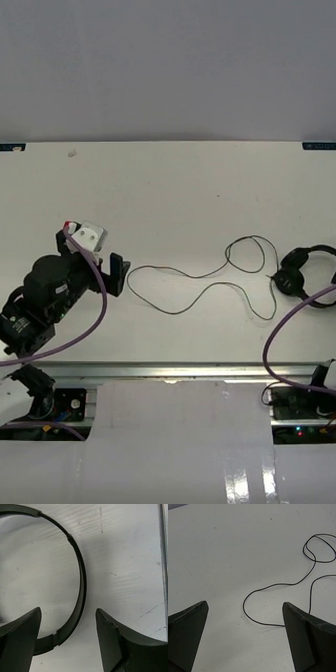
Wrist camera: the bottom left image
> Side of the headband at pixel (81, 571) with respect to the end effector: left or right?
Right
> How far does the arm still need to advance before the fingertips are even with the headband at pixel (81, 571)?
0.043 meters
